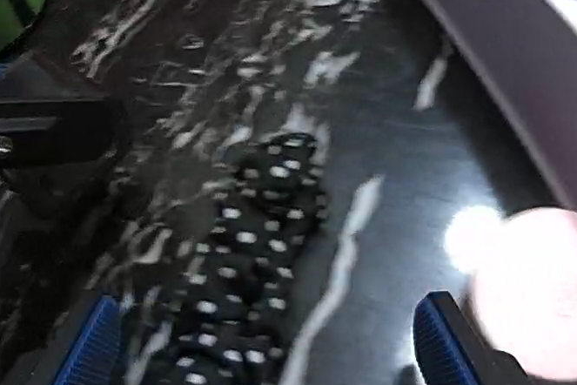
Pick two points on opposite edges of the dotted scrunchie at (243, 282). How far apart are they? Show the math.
True span ≈ 3.0 cm
Opposite edges: (184, 276), (288, 306)
Span in pixels = √((288 − 184)² + (306 − 276)²) = 108 px
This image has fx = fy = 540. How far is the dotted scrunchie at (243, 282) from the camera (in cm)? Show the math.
Distance = focal length × true span ÷ span in pixels = 540 × 3.0 ÷ 108 = 15.0 cm
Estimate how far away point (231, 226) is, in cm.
14.9
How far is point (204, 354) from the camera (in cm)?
13.0
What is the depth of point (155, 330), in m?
0.159
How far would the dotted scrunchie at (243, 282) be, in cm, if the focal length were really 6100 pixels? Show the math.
Distance = focal length × true span ÷ span in pixels = 6100 × 3.0 ÷ 108 = 169.4 cm
